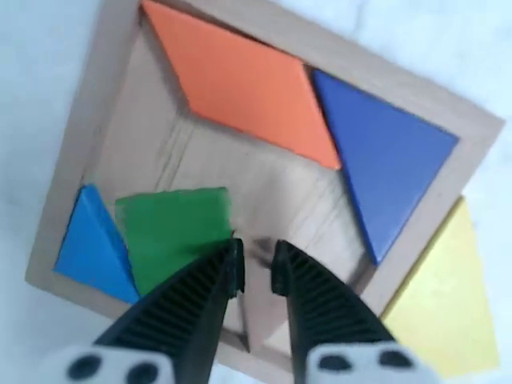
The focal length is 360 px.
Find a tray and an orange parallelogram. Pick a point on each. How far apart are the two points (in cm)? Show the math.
Tray: pixel (84, 136), depth: about 11.6 cm
Orange parallelogram: pixel (241, 84), depth: about 10.3 cm
Offset across the image: about 5.3 cm
Depth offset = 11.6 - 10.3 = 1.3 cm
Distance = sqrt(offset across the image^2 + depth offset^2) = sqrt(5.3^2 + 1.3^2) = 5.5 cm
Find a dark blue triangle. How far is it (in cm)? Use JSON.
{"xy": [384, 167], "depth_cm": 10.8}
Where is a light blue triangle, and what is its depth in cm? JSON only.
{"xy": [92, 244], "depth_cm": 12.8}
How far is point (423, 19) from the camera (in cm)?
9.9
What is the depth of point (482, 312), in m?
0.124
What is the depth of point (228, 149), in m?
0.116
